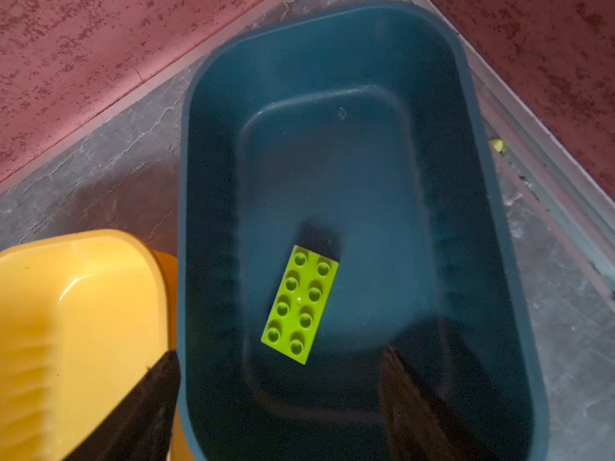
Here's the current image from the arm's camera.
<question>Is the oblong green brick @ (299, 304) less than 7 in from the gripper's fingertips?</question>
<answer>Yep.</answer>
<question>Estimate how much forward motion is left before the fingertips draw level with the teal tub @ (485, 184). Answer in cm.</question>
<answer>I'd say 5.9 cm.</answer>
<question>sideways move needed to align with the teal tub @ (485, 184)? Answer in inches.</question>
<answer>Just about 3.9 in to the right.</answer>
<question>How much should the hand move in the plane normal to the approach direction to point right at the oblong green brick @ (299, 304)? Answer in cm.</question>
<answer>Move the gripper 1.7 cm to the right and 4.4 cm down.</answer>
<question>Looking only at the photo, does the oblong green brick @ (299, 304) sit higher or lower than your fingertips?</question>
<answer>In the photo, the oblong green brick @ (299, 304) appears higher than the fingertips.</answer>
